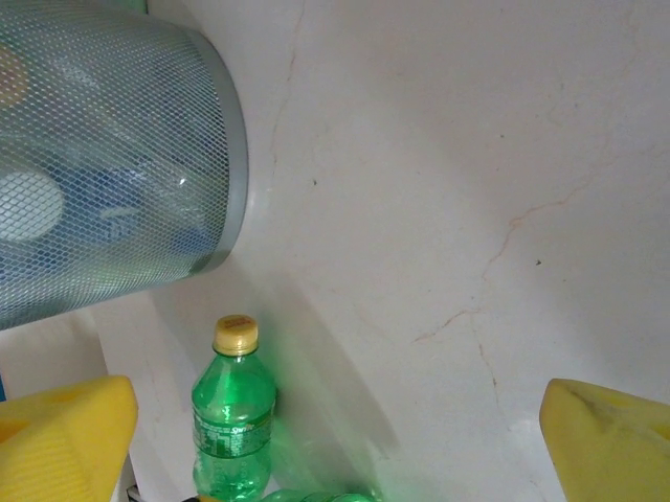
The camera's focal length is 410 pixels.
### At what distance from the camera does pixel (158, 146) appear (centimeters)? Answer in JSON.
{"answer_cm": 25.3}

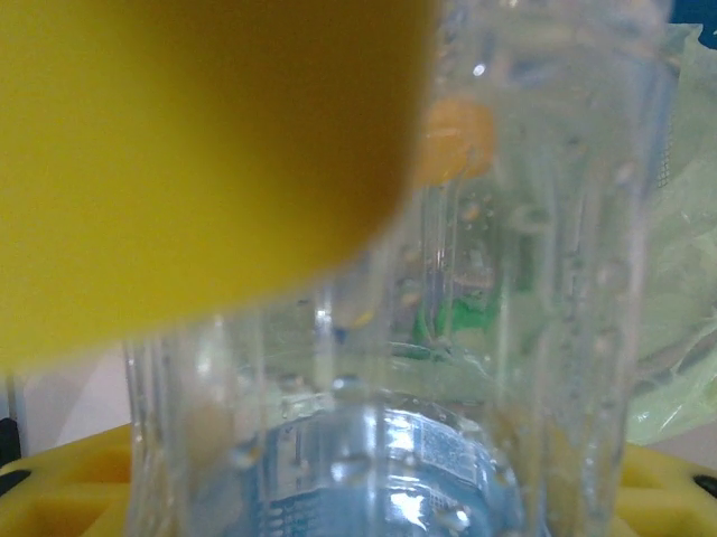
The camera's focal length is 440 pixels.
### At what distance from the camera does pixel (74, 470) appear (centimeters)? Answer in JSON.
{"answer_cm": 6.4}

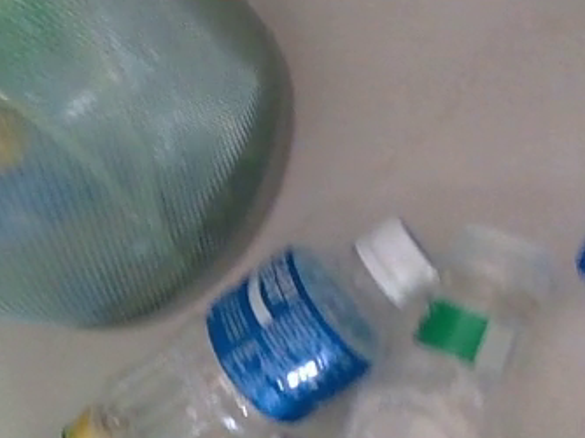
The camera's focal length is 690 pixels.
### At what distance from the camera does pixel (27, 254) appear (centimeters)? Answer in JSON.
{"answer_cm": 26.5}

